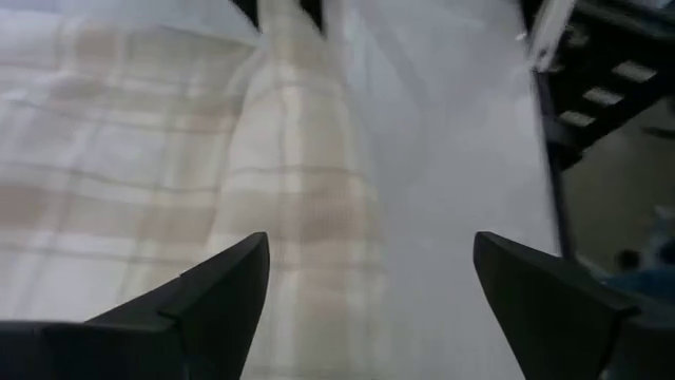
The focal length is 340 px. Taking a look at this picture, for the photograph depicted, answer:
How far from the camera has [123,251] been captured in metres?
0.17

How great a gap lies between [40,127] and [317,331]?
187mm

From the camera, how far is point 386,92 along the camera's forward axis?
262mm

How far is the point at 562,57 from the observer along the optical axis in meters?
0.44

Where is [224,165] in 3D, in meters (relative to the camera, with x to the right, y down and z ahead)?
(-0.068, -0.017, 0.199)

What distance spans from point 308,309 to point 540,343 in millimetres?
109

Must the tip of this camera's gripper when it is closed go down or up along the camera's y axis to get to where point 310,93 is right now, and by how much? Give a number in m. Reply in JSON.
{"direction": "up", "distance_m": 0.075}

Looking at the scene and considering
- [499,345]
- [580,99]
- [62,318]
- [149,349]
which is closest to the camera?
[149,349]

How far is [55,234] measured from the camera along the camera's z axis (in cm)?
16.2

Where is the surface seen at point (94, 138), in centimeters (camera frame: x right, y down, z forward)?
(-13.8, -3.1, 19.0)

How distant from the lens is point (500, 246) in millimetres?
92

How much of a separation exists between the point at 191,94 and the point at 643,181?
5.656 ft

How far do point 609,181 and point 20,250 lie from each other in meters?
1.65

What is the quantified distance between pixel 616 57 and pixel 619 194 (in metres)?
1.13

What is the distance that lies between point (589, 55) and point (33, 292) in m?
0.57

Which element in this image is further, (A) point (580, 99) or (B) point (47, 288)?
(A) point (580, 99)

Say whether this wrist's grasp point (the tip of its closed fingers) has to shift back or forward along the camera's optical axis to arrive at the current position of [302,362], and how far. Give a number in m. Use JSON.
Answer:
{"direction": "forward", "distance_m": 0.045}

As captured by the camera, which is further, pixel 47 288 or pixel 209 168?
pixel 209 168

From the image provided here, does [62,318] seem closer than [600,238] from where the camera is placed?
Yes

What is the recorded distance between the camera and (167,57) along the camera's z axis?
0.23 m

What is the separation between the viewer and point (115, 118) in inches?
7.83

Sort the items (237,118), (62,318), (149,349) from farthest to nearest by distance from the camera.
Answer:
(237,118)
(62,318)
(149,349)

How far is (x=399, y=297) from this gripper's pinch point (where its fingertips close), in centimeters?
8.4

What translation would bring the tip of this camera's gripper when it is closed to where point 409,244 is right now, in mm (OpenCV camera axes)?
(30, 10, 91)

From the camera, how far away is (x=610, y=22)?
39.6cm

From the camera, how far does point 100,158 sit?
185mm

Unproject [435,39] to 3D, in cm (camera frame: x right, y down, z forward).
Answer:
(8.7, -14.1, 31.2)
